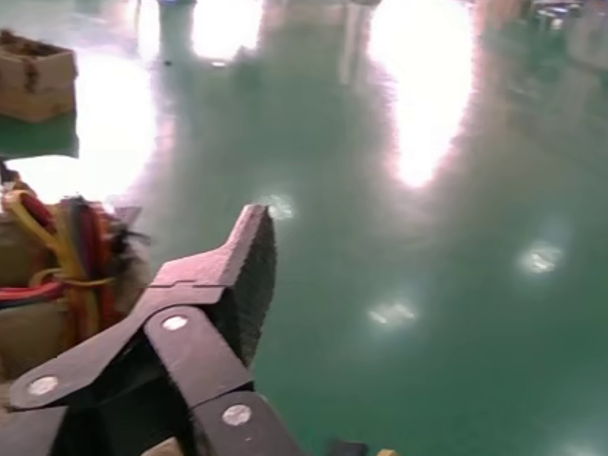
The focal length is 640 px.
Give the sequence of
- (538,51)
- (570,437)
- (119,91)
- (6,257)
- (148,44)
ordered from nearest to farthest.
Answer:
1. (6,257)
2. (570,437)
3. (119,91)
4. (148,44)
5. (538,51)

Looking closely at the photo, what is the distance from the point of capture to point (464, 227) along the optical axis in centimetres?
266.1

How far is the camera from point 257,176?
2.876 metres

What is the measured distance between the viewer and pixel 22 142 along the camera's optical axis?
2.827 metres

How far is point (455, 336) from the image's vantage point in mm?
2068

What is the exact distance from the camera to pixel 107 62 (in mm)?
3867

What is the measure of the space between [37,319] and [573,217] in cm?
276.5

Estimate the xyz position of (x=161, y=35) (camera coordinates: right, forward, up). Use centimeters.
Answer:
(-92.7, 436.2, 128.0)

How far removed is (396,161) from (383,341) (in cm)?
131.4

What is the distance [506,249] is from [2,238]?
7.552ft

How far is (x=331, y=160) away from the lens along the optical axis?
3079mm

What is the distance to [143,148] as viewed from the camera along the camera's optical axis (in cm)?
298.2

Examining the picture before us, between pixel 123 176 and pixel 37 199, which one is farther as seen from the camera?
pixel 123 176

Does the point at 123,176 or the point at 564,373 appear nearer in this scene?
the point at 564,373

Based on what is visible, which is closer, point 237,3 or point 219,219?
point 219,219

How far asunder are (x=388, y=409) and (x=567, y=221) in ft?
4.858

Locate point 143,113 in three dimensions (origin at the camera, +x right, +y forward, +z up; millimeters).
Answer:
(-782, 3311, 576)

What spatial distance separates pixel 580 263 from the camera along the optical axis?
2504 mm

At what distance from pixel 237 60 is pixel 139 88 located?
2.560ft

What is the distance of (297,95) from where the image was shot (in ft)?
12.201

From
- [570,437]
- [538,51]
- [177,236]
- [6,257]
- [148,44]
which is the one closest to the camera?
[6,257]

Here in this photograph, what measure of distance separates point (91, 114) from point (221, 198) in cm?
96.7

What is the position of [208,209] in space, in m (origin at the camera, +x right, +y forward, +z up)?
(-0.365, 2.601, 0.075)
